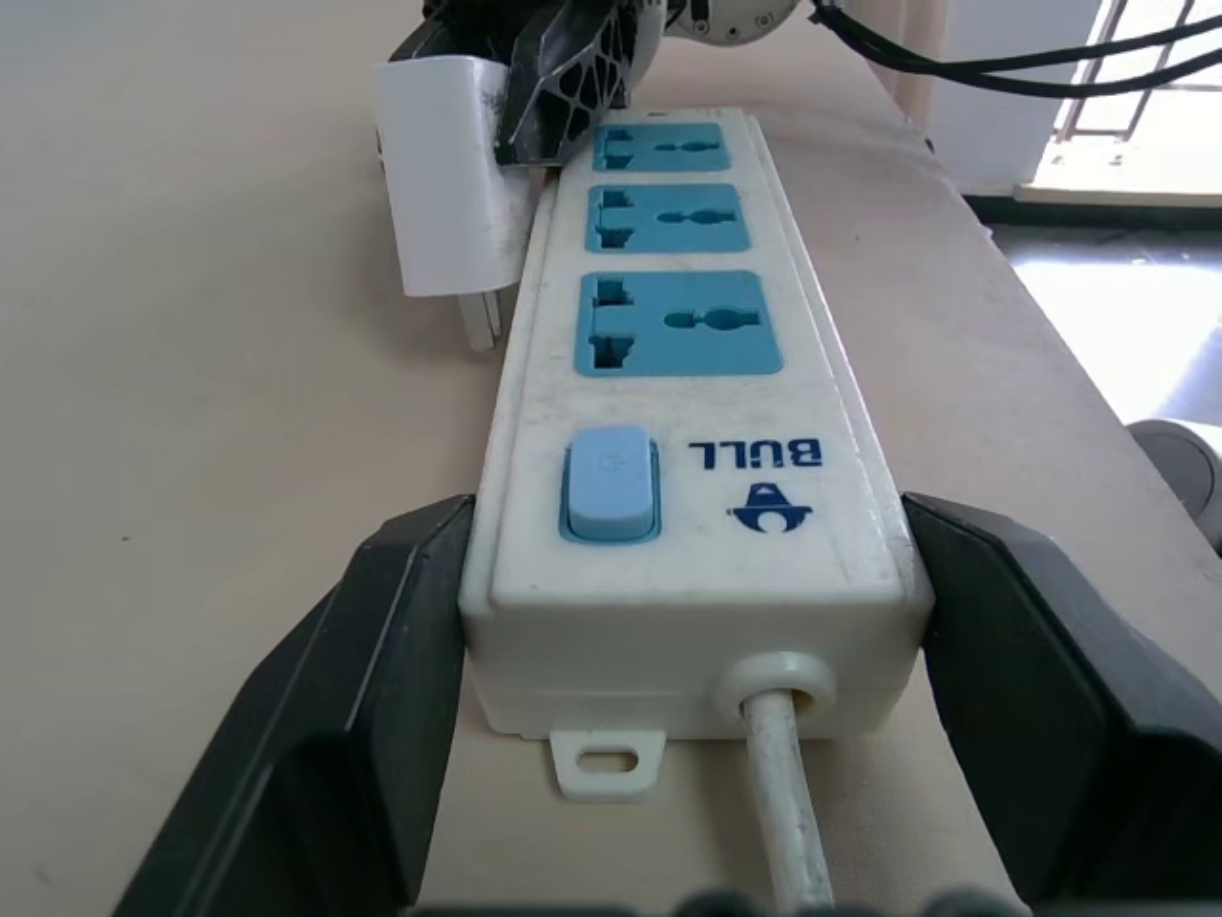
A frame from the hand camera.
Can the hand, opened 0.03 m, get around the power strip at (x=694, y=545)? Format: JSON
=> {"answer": false}
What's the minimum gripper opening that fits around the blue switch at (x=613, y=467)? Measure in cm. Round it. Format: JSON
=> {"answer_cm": 1}
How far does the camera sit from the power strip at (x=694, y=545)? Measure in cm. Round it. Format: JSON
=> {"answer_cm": 9}
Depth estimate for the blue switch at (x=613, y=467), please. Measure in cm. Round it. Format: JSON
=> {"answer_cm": 10}
